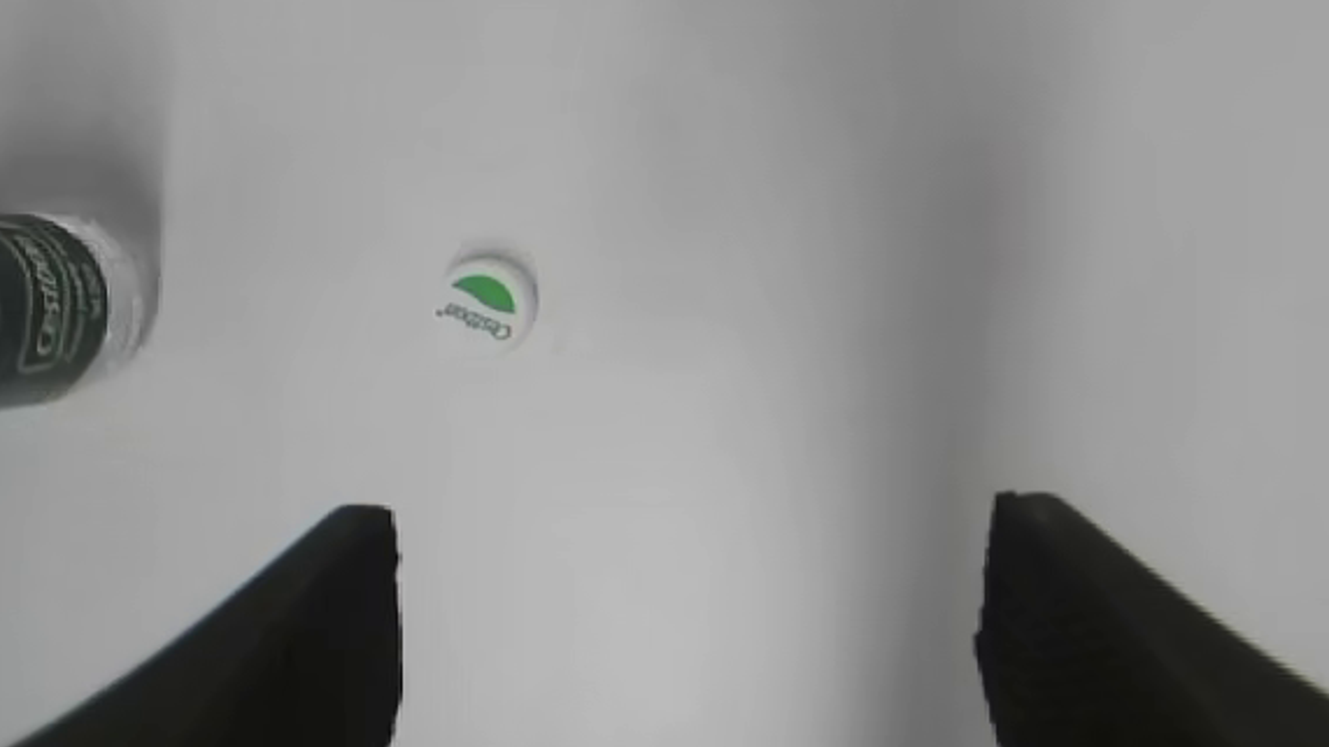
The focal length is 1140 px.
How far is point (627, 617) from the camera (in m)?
0.368
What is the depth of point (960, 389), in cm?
35.8
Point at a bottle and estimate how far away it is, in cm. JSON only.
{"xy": [52, 289], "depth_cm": 31.1}
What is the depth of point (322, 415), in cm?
36.5
